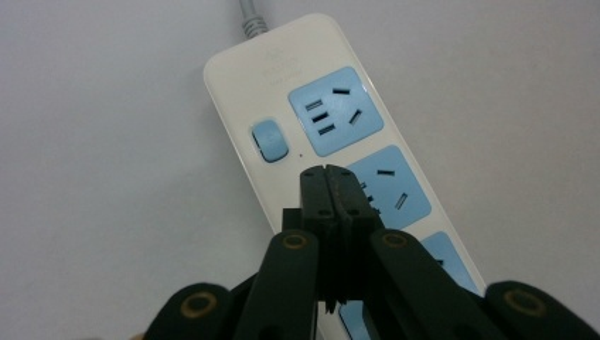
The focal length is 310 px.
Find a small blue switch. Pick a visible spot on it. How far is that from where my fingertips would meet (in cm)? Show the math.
Where the fingertips would meet: pixel (326, 190), depth ~ 11.4 cm
Small blue switch: pixel (272, 145), depth ~ 13.5 cm
Ahead = object depth - fingertip depth = 13.5 - 11.4 = 2.1 cm
Right of the fingertips ~ -2.2 cm
Down from the fingertips ~ -1.8 cm
Distance = sqrt(ahead**2 + right**2 + down**2) = sqrt(2.1**2 + (-2.2)**2 + (-1.8)**2) = 3.5 cm
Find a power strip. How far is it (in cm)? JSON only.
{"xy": [303, 111], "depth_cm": 13.9}
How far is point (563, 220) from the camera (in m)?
0.163
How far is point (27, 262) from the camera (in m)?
0.153
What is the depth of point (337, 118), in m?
0.139
